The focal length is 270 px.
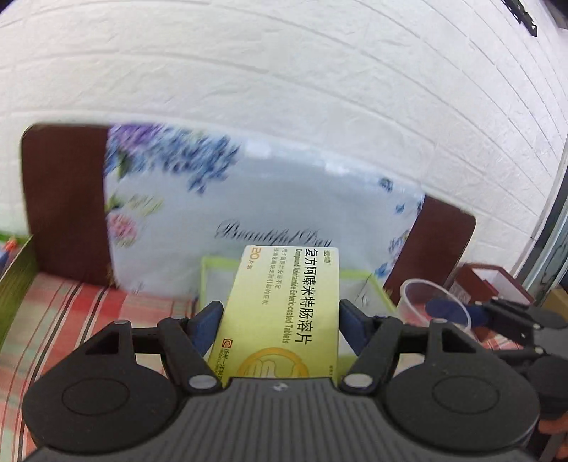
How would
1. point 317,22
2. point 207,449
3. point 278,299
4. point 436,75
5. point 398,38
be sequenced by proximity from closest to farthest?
point 207,449
point 278,299
point 317,22
point 398,38
point 436,75

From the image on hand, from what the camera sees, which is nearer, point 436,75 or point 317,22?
point 317,22

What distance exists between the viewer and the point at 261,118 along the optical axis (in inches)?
12.06

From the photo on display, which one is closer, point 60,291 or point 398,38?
point 398,38

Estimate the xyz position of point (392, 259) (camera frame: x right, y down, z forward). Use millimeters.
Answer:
(207, 35, 455)

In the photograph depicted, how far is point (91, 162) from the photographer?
0.261 m

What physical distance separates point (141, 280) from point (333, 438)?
0.395 m

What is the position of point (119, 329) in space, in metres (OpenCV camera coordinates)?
(-0.060, 0.033, 0.081)

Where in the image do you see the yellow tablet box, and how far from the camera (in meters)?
(284, 313), 0.126 meters

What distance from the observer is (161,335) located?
8.2cm

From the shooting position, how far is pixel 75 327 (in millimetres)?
271

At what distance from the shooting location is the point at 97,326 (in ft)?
0.950

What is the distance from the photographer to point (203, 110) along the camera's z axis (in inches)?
11.24

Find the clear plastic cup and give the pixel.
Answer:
[422, 298]

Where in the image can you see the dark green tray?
(17,269)

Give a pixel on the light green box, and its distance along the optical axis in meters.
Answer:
(369, 280), 0.426 meters

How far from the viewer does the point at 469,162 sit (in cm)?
40.5

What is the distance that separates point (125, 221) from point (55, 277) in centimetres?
19.6

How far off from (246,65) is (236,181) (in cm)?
14.8

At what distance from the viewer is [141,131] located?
26.6cm
